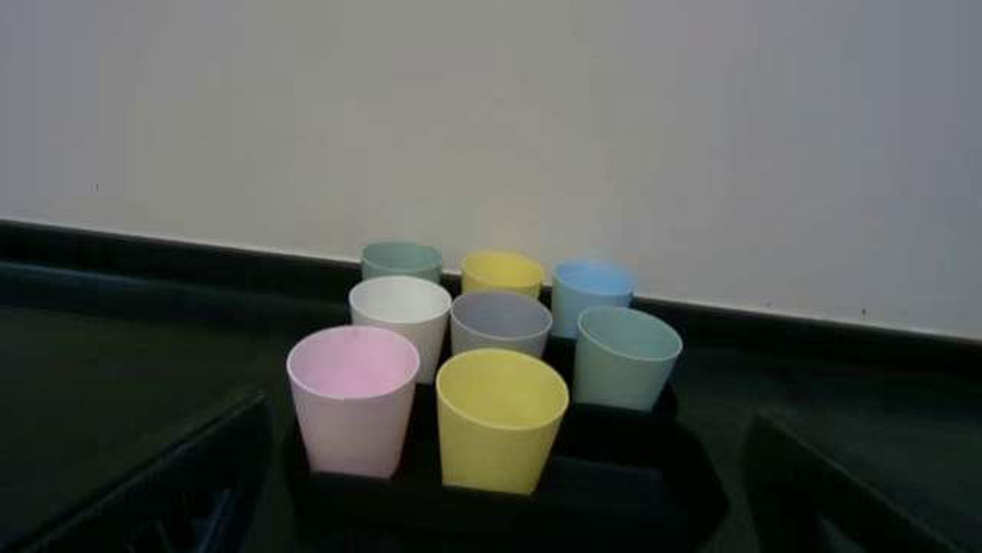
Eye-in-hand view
### Is this statement false or true: the yellow cup at column 502, row 394 is not to the left of the pale pink cup at column 353, row 363?
True

### If I put my fingers on the left side of the yellow cup at column 502, row 394, from the camera's view, are they between the yellow cup at column 502, row 394 and the pale pink cup at column 353, row 363?
Yes

